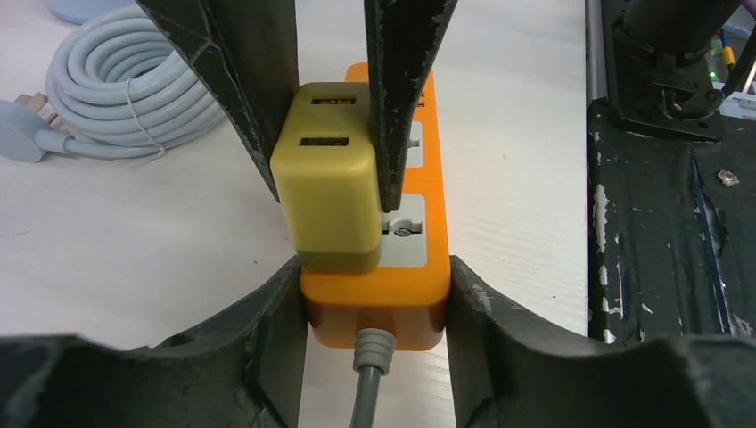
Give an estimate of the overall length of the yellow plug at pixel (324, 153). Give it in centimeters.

5.6

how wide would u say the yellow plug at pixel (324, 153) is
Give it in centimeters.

2.4

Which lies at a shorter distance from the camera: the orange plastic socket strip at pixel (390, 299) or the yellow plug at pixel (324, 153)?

yellow plug

